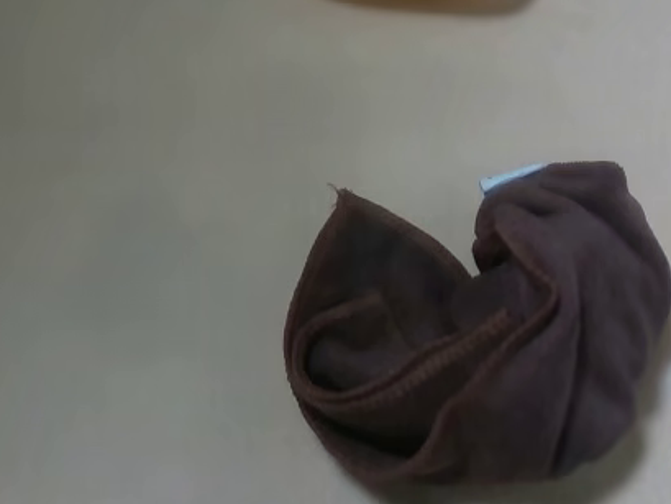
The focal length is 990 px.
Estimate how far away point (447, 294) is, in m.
0.378
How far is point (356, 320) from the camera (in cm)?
36.2
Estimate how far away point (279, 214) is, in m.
0.417
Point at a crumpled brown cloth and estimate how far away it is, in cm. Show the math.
Pixel: (488, 330)
Edge pixels: (285, 353), (669, 307)
Size in the image = √((669 − 285)² + (353 − 307)²) = 387 px
True size ≈ 13.9 cm
Depth = focal length × true size / size in the image = 990 × 13.9 / 387 = 35.6 cm
